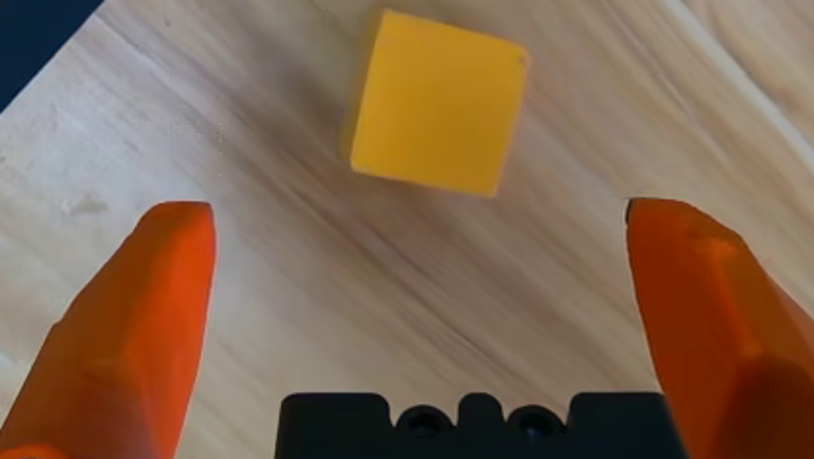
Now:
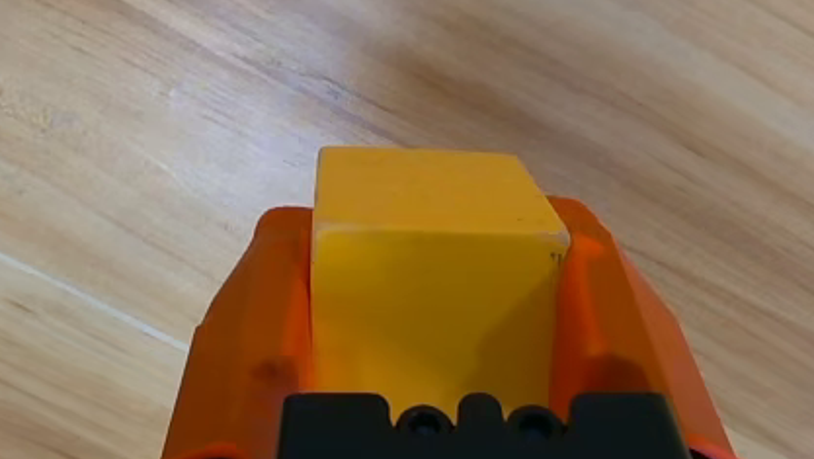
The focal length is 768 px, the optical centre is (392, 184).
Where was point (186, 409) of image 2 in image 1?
on the gripper
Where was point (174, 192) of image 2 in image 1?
hidden
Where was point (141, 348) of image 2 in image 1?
hidden
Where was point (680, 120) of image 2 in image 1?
hidden
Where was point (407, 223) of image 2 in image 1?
out of view
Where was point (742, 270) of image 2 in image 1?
out of view
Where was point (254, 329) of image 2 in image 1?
on the gripper
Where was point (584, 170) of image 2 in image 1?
[581, 363]
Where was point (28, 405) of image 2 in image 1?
out of view
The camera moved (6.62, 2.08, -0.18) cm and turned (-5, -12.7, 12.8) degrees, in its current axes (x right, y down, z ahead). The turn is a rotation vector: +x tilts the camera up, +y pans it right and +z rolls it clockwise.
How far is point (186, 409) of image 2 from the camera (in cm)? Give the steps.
In image 1: it moves with the camera, so can't triangulate
Estimated depth: about 9.8 cm
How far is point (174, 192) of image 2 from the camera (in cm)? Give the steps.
In image 1: hidden, so can't triangulate
Estimated depth: about 24.3 cm
